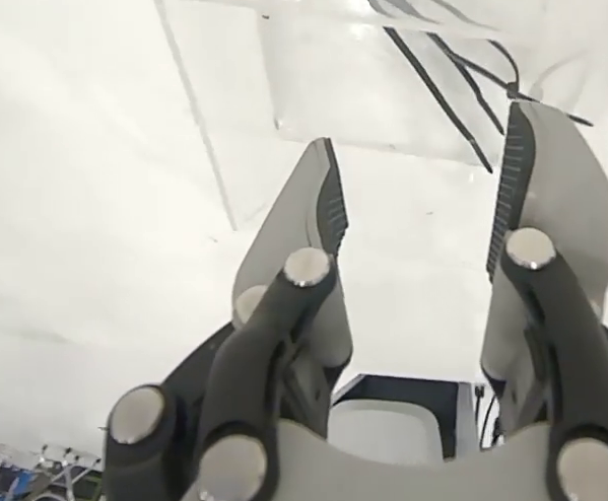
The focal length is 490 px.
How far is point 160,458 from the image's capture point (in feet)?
0.247

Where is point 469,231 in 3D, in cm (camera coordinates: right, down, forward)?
(7.3, -0.7, 20.6)

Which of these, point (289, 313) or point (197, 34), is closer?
point (289, 313)

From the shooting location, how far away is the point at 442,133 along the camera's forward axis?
161 mm

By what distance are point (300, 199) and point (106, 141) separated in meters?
0.140

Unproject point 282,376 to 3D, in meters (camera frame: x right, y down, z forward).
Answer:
(-0.002, 0.018, 0.079)

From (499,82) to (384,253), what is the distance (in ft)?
0.384

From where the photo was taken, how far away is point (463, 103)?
147 mm

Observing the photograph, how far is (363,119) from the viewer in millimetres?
165

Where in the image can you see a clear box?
[219,78]

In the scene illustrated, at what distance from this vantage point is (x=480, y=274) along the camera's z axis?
234mm

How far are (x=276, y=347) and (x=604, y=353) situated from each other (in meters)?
0.050

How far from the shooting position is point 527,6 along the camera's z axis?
112 mm

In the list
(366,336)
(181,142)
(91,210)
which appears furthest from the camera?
(366,336)

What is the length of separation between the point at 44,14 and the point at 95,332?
12.84 inches

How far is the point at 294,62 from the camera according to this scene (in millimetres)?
151

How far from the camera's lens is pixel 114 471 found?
77 millimetres

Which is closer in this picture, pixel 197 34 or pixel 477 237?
pixel 197 34
